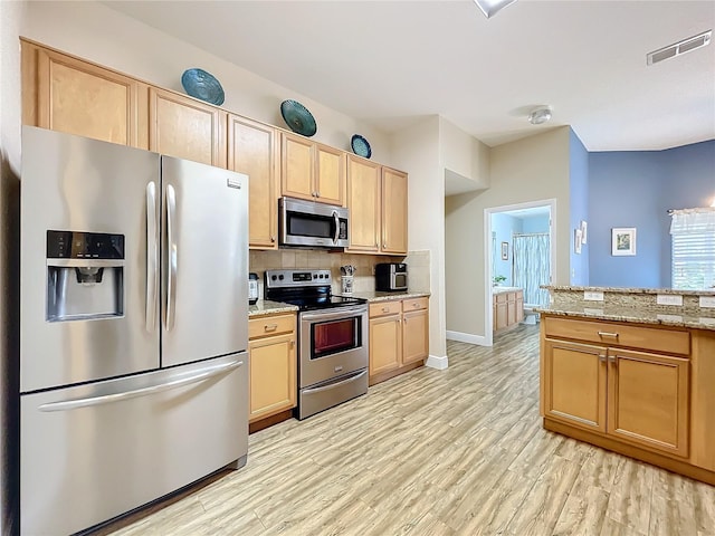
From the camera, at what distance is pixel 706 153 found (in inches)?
170

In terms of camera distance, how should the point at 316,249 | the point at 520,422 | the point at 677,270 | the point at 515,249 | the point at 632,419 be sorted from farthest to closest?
the point at 515,249
the point at 677,270
the point at 316,249
the point at 520,422
the point at 632,419

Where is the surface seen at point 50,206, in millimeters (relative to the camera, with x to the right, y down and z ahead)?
(-1258, -254, 1283)

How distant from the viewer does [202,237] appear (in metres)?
1.71

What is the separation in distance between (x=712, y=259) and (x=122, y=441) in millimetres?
6515

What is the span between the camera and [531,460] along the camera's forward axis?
1.99 m

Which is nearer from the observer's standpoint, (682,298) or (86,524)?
(86,524)

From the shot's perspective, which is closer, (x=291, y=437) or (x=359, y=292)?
(x=291, y=437)

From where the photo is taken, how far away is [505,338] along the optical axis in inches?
205

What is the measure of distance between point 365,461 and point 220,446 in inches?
34.7

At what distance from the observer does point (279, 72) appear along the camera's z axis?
9.34ft

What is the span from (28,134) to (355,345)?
248cm

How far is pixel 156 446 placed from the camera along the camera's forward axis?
1536 millimetres

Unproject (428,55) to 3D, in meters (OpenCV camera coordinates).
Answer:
(0.58, -1.74, 2.56)

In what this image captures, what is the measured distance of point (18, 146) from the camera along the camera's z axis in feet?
5.15

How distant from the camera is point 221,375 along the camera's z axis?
1780mm

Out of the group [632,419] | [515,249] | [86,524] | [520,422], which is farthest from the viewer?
[515,249]

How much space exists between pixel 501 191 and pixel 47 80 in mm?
4679

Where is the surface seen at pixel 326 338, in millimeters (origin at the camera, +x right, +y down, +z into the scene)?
(-263, 607, 2678)

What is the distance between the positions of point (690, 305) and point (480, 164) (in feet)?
9.84

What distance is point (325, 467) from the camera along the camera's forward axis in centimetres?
193

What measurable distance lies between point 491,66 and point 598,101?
1507 millimetres

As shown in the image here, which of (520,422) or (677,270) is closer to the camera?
(520,422)
